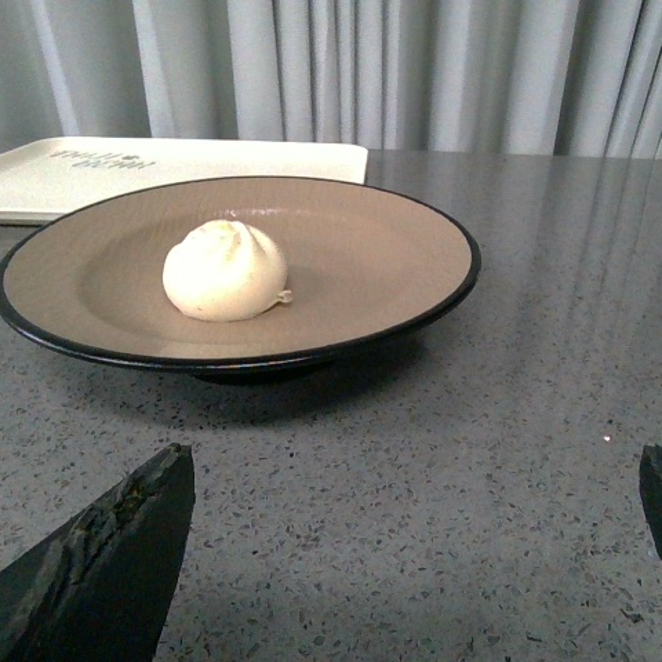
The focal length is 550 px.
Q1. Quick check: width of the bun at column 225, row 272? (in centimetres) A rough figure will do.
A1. 6

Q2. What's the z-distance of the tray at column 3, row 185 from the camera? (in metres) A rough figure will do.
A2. 0.52

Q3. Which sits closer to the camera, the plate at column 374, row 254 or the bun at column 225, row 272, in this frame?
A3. bun

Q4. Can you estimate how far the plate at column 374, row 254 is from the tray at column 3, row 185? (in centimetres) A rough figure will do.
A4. 42

